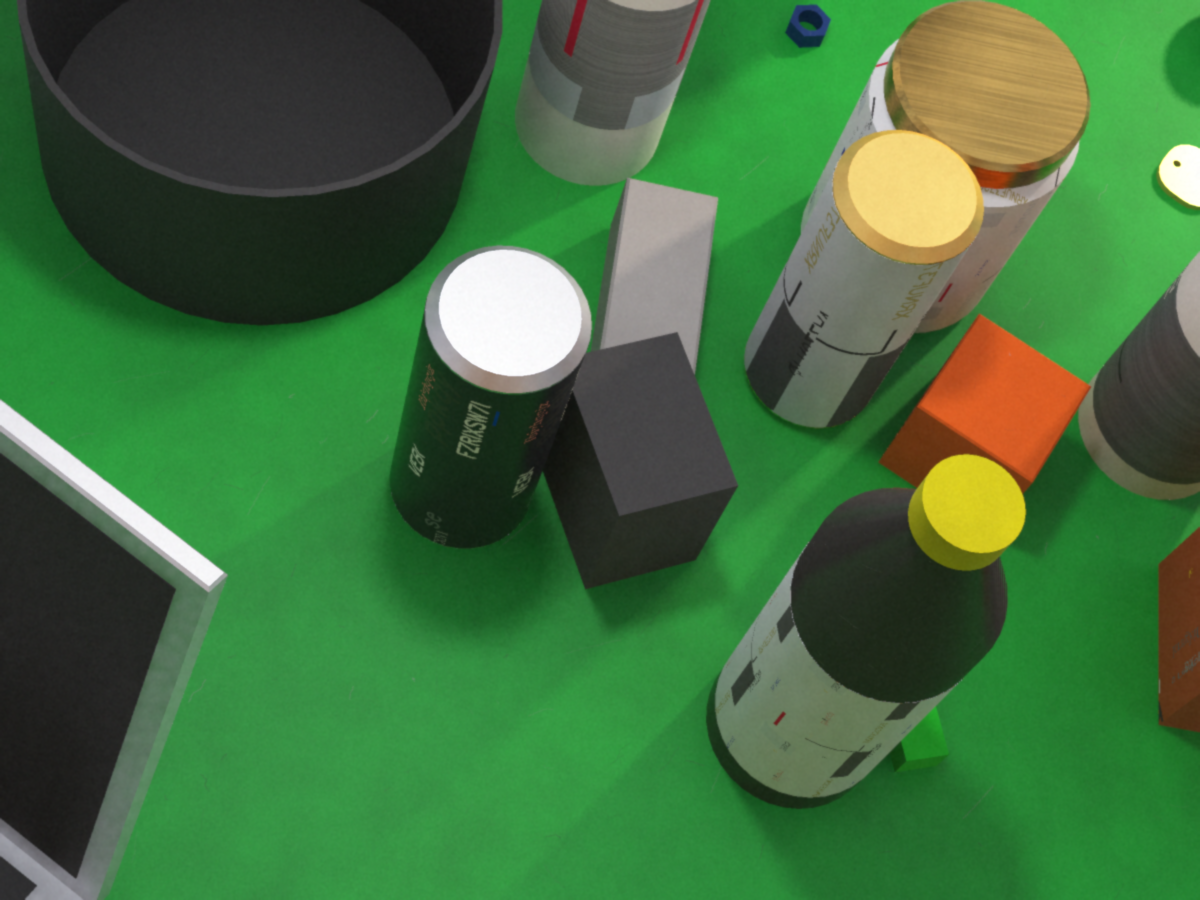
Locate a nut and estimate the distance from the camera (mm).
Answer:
(812, 18), 899 mm

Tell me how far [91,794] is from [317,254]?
0.704ft

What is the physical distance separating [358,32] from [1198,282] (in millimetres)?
346

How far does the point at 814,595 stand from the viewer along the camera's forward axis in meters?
0.63

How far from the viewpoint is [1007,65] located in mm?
756

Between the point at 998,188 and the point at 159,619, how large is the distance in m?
0.35

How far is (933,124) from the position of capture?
0.74m

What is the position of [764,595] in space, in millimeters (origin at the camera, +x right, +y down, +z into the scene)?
(61, 54, 782)

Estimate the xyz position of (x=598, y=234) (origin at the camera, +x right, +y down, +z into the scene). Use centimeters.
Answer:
(-0.1, -8.6, 83.7)

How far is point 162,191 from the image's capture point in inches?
28.12

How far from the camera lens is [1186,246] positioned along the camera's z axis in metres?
0.89

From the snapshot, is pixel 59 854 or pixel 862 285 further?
pixel 862 285

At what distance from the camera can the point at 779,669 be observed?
0.67 metres

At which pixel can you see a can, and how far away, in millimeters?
[486, 393], 654 millimeters

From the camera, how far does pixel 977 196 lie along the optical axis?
71.3 cm

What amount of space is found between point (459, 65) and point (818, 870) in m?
0.34

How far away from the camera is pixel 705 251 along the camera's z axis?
79.9 centimetres

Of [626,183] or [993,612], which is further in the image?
[626,183]

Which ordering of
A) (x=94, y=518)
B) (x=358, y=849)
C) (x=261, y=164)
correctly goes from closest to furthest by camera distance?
(x=94, y=518) → (x=358, y=849) → (x=261, y=164)
